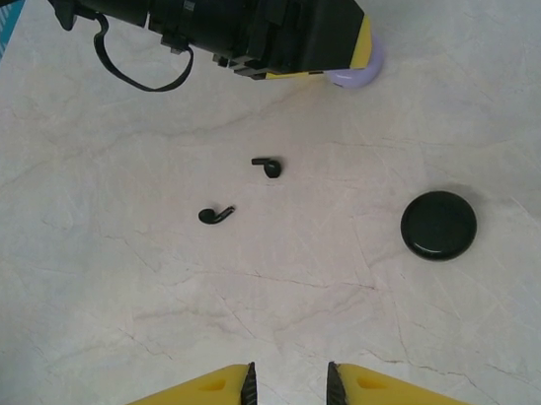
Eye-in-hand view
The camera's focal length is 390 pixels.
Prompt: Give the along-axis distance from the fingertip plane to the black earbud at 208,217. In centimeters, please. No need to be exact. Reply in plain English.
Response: 26 cm along the approach axis.

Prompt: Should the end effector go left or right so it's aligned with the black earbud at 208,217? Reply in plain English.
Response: Left, as far as I can tell.

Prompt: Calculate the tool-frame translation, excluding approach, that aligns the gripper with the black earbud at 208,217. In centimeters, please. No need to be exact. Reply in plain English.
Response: Go 7 cm to the left and 7 cm down.

